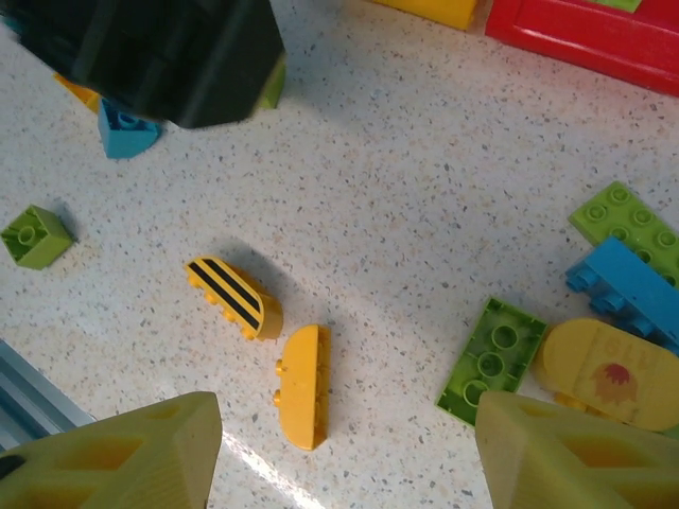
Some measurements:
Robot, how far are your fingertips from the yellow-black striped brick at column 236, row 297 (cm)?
15.3 cm.
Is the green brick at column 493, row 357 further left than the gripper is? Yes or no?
No.
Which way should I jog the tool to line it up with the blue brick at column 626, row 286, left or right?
Right.
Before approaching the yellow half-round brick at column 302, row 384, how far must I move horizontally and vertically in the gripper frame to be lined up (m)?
0.022 m to the left, 0.081 m down.
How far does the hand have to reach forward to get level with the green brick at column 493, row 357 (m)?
0.098 m.
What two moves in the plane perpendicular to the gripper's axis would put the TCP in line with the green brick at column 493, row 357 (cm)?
7.5 cm to the right, 6.6 cm down.
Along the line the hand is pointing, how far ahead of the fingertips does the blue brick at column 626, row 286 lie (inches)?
4.0 in.
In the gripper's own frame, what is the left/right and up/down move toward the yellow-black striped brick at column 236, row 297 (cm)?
6.1 cm to the left, 5.0 cm down.
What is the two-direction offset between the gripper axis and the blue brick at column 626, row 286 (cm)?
13.3 cm to the right, 2.6 cm down.
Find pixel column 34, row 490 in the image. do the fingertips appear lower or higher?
Higher.
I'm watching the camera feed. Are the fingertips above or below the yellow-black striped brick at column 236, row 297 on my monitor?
Below.
